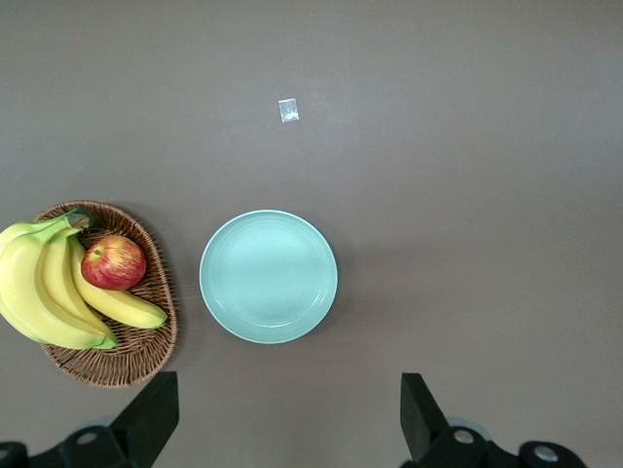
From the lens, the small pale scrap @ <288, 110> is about 53 cm away.
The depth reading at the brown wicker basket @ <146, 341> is 57 cm.
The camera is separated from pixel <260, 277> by 56 cm.
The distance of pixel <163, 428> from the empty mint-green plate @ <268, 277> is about 43 cm.
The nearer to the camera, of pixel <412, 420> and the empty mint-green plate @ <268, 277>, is pixel <412, 420>.
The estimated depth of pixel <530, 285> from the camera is 57 cm.
